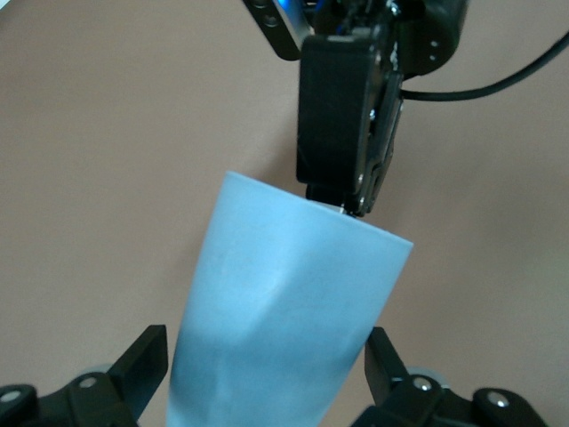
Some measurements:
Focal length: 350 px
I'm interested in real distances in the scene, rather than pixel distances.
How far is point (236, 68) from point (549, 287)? about 54.6 cm
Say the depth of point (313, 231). about 11.1 cm
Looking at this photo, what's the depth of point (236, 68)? about 48.6 cm
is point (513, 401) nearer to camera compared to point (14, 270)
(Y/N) Y
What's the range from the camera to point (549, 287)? about 48.9 cm
